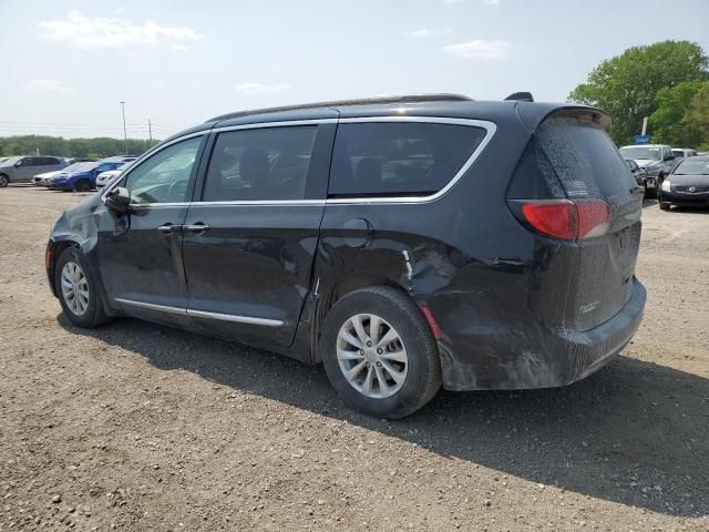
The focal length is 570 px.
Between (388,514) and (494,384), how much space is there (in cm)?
91

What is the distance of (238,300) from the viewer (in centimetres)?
399

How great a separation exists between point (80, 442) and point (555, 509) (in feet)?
8.26

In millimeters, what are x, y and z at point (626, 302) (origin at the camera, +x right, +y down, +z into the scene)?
(1702, 225, 3588)

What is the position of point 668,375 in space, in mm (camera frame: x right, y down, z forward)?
(2195, 763, 4008)

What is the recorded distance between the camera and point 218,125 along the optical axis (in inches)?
171

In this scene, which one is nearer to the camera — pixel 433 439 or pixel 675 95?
pixel 433 439

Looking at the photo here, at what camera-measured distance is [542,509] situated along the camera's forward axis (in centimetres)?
261

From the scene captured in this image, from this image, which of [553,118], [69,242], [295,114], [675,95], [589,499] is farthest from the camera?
[675,95]

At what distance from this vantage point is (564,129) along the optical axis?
3.21 meters

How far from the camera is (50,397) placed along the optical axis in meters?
3.78

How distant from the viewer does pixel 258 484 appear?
2.81 metres

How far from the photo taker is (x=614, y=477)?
284 centimetres

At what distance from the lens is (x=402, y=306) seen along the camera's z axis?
321 centimetres

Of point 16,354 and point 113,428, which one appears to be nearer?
point 113,428

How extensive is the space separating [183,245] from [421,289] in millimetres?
1987

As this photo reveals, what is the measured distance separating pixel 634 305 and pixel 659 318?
2.06 metres

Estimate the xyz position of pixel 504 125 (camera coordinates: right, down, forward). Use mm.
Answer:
(800, -746, 3055)

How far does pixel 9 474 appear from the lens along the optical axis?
2.89 m

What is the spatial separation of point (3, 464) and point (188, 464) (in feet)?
3.15

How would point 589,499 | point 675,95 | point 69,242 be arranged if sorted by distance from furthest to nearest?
point 675,95
point 69,242
point 589,499

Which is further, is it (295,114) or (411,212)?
(295,114)

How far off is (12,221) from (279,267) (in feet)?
42.1
